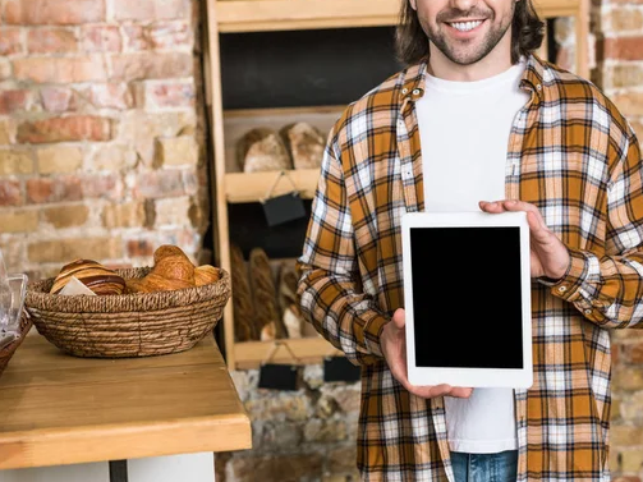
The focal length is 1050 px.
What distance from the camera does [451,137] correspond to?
1722 millimetres

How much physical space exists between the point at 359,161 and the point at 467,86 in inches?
8.7

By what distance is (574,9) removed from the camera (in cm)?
282

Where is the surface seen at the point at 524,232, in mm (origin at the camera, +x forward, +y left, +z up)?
(1414, -272, 12)

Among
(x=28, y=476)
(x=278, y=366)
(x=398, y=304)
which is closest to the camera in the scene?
(x=28, y=476)

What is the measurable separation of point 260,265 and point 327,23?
69 centimetres

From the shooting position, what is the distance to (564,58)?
113 inches

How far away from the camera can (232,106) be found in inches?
121

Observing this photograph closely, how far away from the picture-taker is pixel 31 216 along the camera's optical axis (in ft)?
8.74

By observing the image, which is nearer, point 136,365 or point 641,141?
point 136,365

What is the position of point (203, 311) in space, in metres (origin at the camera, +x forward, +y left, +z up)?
(1.55, 0.17, -0.10)

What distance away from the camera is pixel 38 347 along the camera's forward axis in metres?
1.66

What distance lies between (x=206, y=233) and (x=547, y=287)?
5.20ft

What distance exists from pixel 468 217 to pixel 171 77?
4.69 ft

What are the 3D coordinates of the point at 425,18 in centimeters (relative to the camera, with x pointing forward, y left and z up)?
(171, -17, 36)

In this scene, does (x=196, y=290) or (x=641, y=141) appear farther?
(x=641, y=141)

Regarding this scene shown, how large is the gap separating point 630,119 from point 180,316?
1.77m

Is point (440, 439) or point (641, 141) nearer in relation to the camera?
point (440, 439)

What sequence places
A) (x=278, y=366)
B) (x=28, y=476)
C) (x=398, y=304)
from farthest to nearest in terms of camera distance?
(x=278, y=366)
(x=398, y=304)
(x=28, y=476)

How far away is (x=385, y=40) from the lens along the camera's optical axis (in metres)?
3.14

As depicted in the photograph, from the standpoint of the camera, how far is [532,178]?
1.68 m

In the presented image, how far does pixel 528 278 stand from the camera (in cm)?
142

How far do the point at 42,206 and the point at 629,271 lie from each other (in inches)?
62.0
